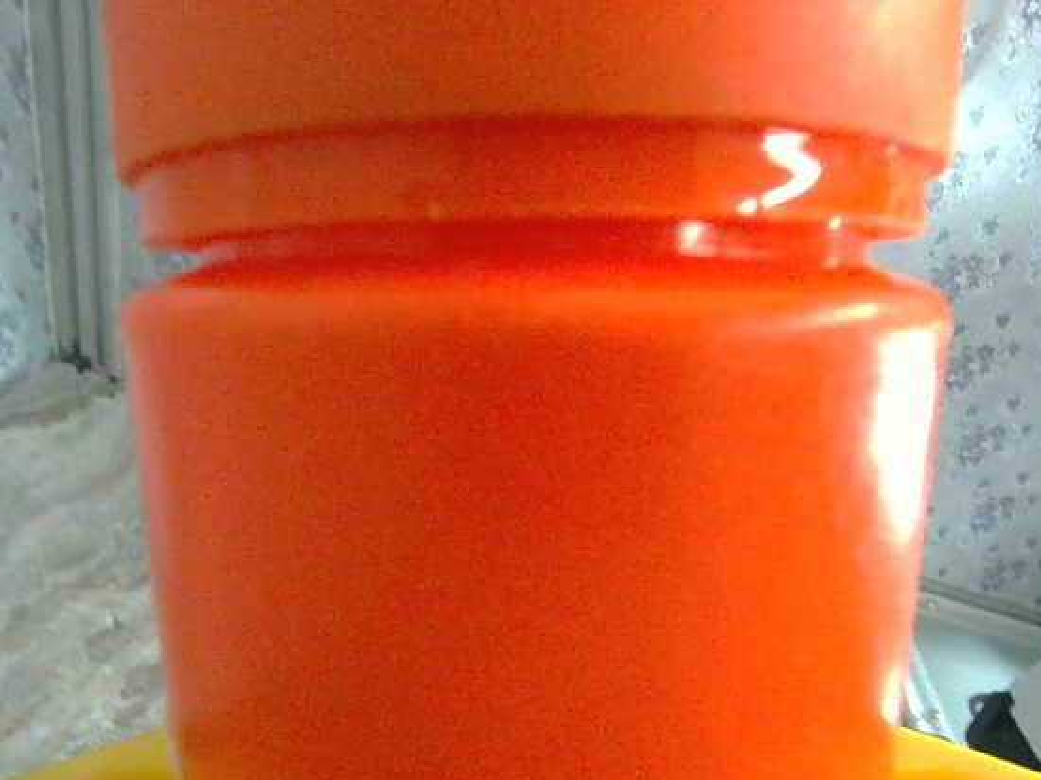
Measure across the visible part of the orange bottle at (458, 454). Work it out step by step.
Real span ≈ 5.4 cm
Edges: (141, 454), (928, 454)
Span in pixels = 928 - 141 = 787 px
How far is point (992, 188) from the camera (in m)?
0.565
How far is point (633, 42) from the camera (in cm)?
4.1
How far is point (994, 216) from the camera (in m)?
0.576
